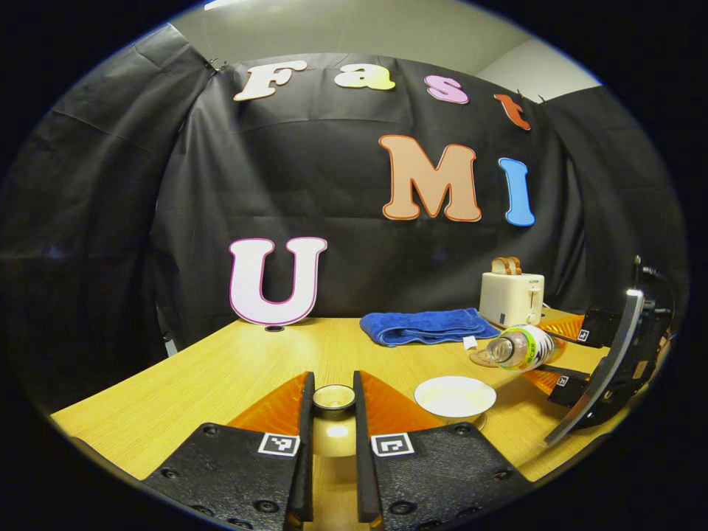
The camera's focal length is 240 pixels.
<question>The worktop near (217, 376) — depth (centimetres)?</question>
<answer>Around 30.0cm</answer>
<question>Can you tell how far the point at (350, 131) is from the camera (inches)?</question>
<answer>Around 27.8in</answer>
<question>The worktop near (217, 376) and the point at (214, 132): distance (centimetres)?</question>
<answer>Around 90.3cm</answer>
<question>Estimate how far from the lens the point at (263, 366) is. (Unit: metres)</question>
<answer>Around 0.367m</answer>
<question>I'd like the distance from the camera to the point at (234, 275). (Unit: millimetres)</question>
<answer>Around 681mm</answer>
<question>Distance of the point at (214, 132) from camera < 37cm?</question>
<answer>No</answer>
